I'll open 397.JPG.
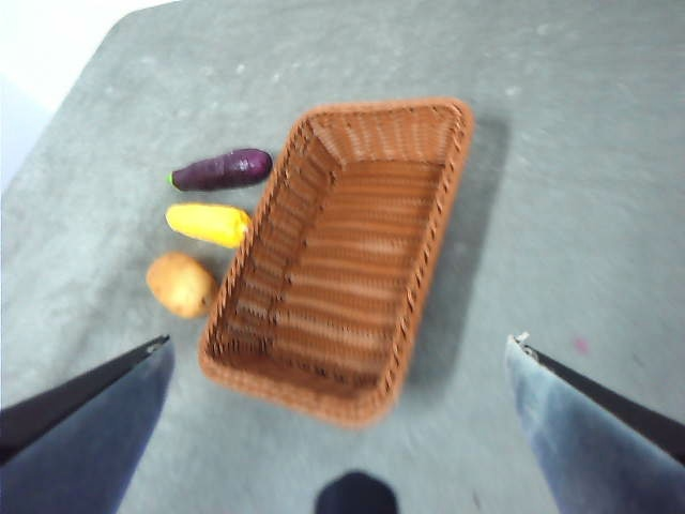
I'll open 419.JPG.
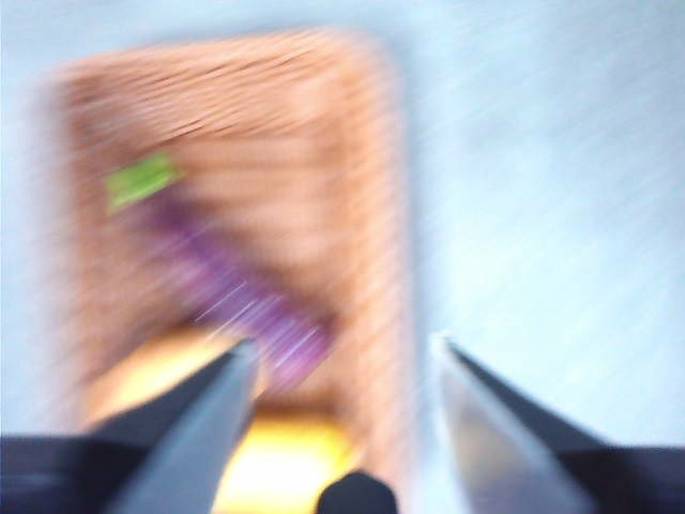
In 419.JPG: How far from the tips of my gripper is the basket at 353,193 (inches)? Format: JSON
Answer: {"answer_in": 7.5}
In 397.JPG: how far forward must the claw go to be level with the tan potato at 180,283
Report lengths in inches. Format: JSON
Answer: {"answer_in": 13.4}
